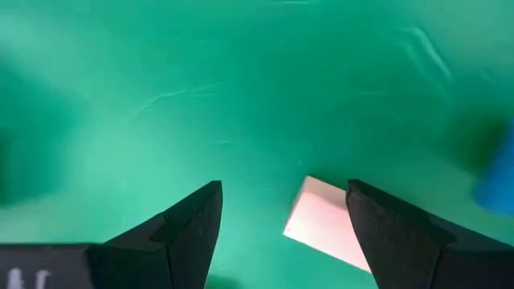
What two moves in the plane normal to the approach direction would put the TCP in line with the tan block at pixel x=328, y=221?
2.2 cm right; 1.9 cm down

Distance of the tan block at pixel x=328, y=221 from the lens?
~12.0 cm

